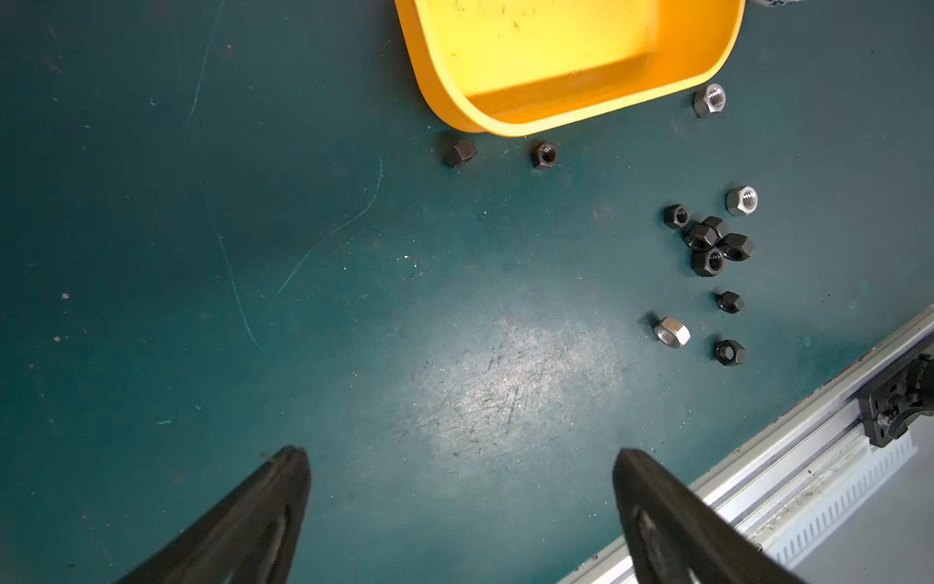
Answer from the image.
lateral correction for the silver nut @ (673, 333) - 177 mm to the right
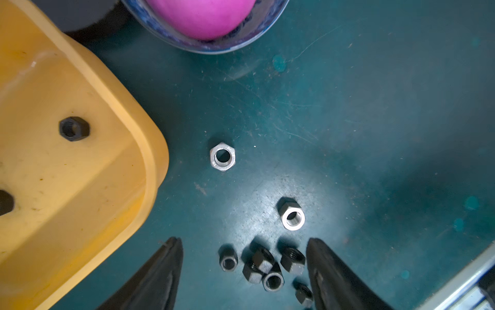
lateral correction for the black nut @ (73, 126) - 148 mm to the left
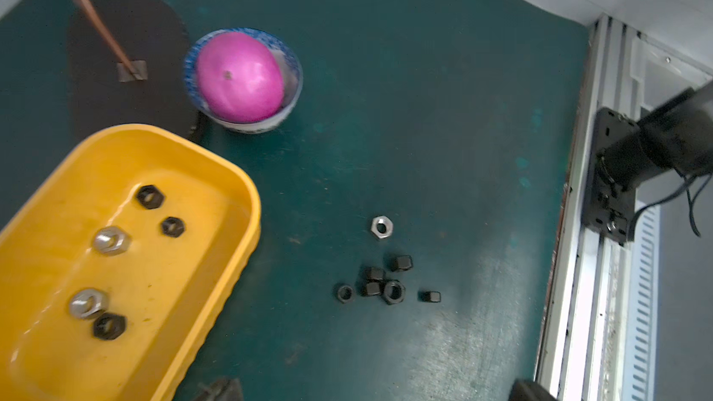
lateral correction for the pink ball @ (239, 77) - 128 mm to the left
